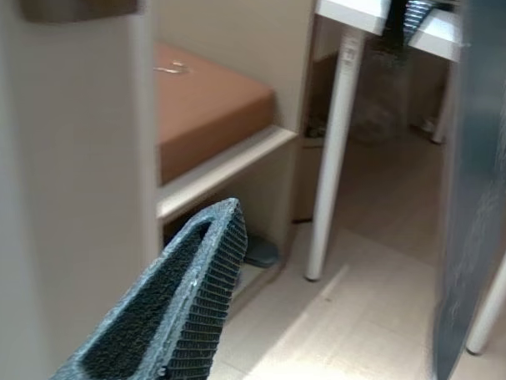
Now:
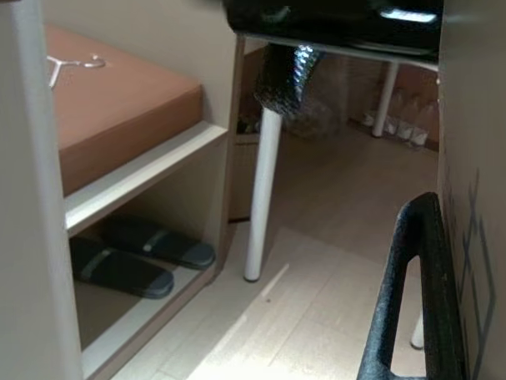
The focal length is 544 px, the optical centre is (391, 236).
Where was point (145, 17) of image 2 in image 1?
[224, 26]
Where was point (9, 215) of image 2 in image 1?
[113, 207]
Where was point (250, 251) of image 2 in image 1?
[312, 251]
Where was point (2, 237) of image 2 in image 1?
[106, 226]
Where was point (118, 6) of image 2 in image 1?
[200, 15]
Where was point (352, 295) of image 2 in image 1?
[409, 298]
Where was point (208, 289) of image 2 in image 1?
[271, 287]
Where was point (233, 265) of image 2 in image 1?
[295, 264]
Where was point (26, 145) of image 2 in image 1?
[131, 143]
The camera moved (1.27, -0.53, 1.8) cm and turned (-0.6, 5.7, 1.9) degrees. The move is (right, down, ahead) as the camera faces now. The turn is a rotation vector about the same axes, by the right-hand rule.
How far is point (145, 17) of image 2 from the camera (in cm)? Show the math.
Same point in image 1: (224, 26)
Lens distortion: small
Corrected for the turn = (224, 26) rotated by (0.6, -5.7, -1.9) degrees = (154, 18)
Parallax in x = 154 - 145 = 9 px, too small to triangulate
Depth ≈ 107.6 cm
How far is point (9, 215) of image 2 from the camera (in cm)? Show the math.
Same point in image 1: (113, 207)
Lens distortion: small
Corrected for the turn = (113, 207) rotated by (0.6, -5.7, -1.9) degrees = (40, 210)
Parallax in x = 40 - 9 = 31 px
Pixels from centre = 40 - 391 = -351 px
Depth = (focal length · move right - pixels from centre · move ahead) / parallax = (544 · 1.27 - (-351) · 1.8) / 31 = (690.88 - (-631.8)) / 31 = 1322.68 / 31 = 42.7 cm
